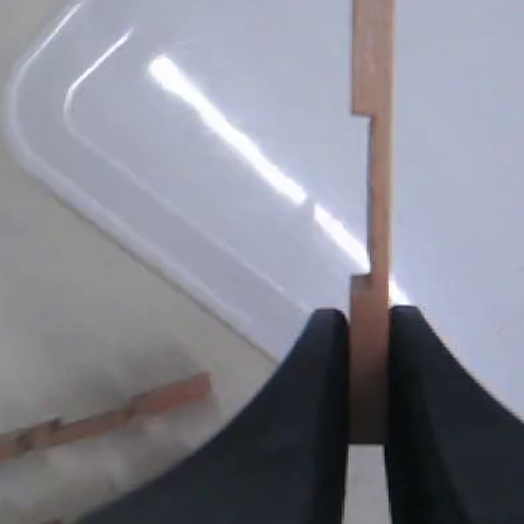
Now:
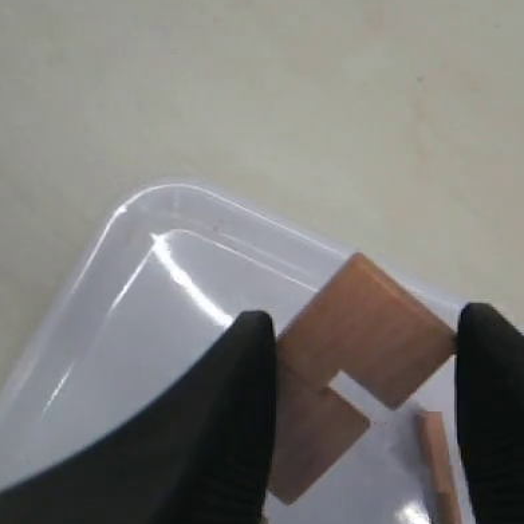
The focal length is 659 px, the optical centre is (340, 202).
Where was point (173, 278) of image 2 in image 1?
out of view
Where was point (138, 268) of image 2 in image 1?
out of view
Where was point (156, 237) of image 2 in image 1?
out of view
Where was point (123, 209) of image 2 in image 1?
out of view
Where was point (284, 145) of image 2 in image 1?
out of view
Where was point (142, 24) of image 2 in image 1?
out of view
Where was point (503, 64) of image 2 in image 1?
out of view
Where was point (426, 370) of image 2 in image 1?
moved
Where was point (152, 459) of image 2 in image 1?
on the gripper
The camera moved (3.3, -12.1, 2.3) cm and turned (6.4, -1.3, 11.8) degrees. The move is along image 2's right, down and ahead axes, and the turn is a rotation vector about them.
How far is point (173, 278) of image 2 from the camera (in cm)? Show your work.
Match in image 1: out of view, so can't triangulate
Estimated depth ≈ 26.0 cm
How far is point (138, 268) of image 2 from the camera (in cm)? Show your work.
Match in image 1: out of view, so can't triangulate
Estimated depth ≈ 26.0 cm
